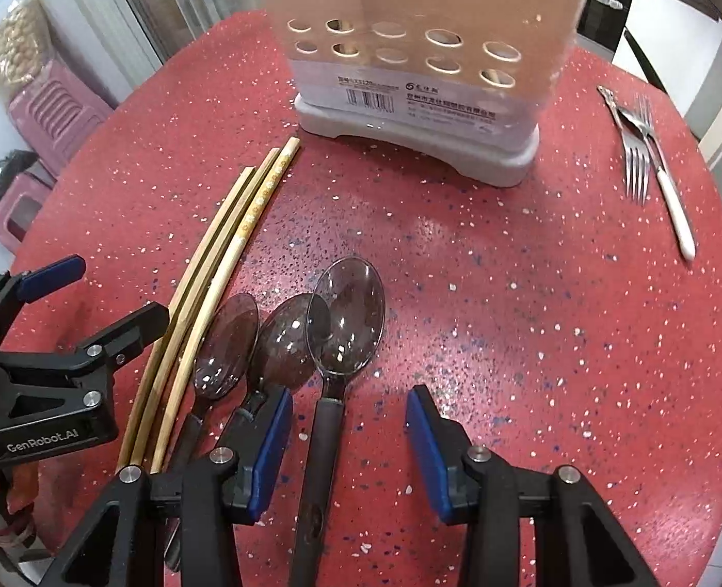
**Question:** Taking the spot at pixel (x=316, y=406) as the reference, how far behind it is the spot at pixel (x=282, y=243) in depth?
A) 7.3 cm B) 3.9 cm
**Answer:** B

